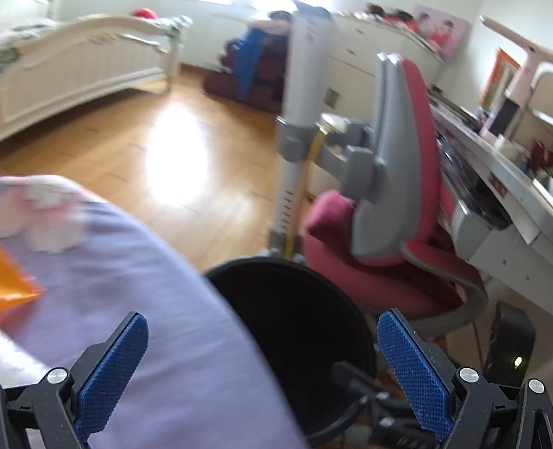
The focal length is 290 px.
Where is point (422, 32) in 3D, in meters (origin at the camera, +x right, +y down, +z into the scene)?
(1.237, -1.612, 1.748)

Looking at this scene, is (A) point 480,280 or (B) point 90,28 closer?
(A) point 480,280

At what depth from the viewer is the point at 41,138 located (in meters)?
1.158

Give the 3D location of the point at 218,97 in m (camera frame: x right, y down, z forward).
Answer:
(-0.506, -1.154, 2.368)

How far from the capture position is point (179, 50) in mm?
2047

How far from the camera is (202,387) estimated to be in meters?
0.157

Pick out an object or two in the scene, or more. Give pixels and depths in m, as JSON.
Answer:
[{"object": "purple cloth", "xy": [196, 376], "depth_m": 0.161}]

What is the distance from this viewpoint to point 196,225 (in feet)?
3.491

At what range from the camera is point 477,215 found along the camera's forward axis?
0.903 ft

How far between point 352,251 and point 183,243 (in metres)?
0.641

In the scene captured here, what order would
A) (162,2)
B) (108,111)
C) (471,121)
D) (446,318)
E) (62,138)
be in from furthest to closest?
(162,2)
(108,111)
(62,138)
(471,121)
(446,318)

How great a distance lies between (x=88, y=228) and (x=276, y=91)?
247.5 cm

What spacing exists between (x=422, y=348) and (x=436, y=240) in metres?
0.421

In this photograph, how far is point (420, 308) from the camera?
0.489m

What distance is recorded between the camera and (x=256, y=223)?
3.881 ft

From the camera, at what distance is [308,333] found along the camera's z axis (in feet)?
1.518

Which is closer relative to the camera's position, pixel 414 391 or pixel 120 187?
pixel 414 391
